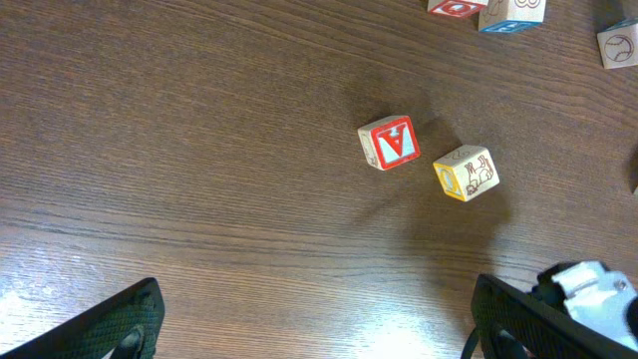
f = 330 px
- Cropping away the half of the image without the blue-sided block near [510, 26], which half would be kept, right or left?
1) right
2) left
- 1
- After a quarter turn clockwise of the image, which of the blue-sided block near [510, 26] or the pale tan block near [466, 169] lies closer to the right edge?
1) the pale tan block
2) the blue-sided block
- 2
